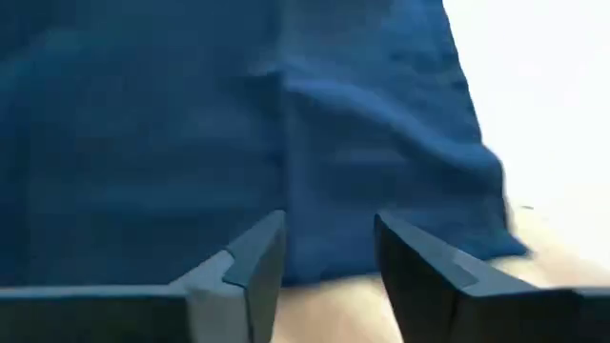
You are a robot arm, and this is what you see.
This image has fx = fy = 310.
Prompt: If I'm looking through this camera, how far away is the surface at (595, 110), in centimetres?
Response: about 19.9 cm

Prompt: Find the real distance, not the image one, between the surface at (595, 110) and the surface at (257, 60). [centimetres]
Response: about 21.8 cm

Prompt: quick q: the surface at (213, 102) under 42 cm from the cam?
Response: yes

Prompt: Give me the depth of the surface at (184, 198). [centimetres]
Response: about 15.4 cm

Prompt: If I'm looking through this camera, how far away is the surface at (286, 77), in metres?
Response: about 0.175 m

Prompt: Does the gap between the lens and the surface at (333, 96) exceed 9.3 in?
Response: no

